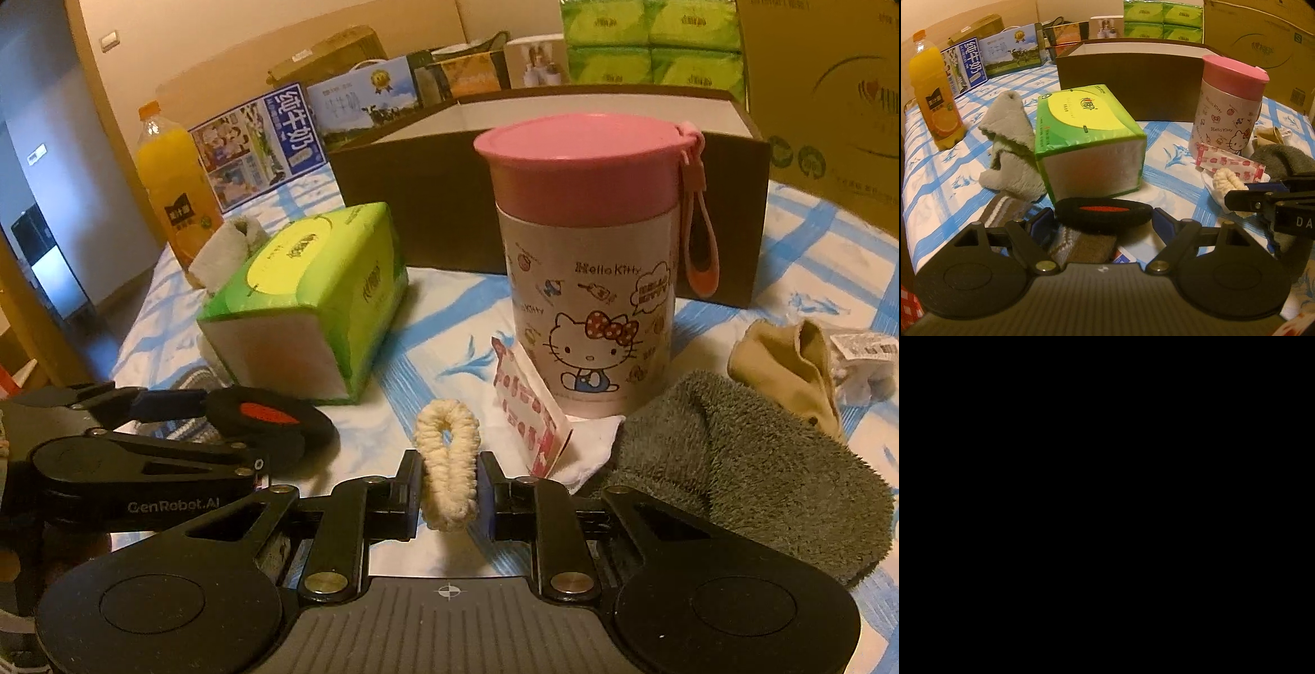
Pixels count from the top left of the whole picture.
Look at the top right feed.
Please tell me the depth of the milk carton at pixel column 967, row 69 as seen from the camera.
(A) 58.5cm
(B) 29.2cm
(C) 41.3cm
(A)
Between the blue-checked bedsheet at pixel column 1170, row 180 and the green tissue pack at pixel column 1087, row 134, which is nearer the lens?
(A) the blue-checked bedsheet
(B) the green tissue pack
(B)
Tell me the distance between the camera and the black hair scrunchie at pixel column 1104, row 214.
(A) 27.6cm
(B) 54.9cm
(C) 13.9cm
(C)
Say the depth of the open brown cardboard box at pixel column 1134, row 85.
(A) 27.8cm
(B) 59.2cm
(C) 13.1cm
(A)
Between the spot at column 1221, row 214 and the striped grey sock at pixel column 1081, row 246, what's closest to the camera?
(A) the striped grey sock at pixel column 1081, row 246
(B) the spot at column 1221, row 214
(A)
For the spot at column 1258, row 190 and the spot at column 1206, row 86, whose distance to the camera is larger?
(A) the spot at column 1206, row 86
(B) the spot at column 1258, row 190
(A)
